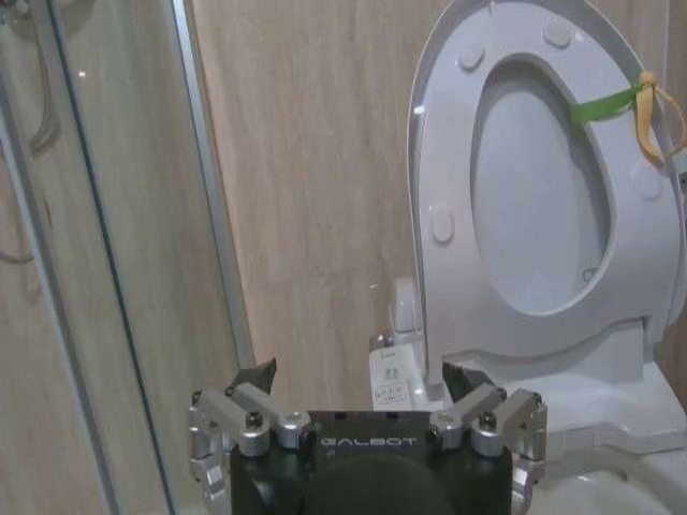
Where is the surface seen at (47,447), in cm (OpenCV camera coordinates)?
(-86.3, 39.5, 98.7)

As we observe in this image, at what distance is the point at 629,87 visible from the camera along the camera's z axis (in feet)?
1.64

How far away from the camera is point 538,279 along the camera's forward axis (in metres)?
0.58

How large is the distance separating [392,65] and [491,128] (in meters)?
0.33

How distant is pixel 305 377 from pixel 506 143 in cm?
65.5

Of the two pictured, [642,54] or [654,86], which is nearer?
[654,86]

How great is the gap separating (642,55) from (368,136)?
60.3cm

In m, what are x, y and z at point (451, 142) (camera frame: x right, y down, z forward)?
(0.164, -0.146, 0.550)

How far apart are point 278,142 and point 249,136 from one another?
0.07 metres

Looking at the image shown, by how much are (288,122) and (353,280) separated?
13.28 inches

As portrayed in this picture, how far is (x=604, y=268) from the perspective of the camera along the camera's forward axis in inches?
19.96

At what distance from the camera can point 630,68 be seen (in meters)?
0.51

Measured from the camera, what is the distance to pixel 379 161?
851 mm

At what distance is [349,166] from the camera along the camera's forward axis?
85.4 centimetres

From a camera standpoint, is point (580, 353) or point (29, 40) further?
point (29, 40)

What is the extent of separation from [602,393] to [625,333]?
7.5 cm

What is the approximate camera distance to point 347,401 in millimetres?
954

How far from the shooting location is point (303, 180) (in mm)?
862

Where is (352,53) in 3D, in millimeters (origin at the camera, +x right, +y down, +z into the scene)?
(11, -378, 821)

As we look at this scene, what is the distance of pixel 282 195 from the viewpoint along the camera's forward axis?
2.845ft

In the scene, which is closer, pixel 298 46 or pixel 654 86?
pixel 654 86
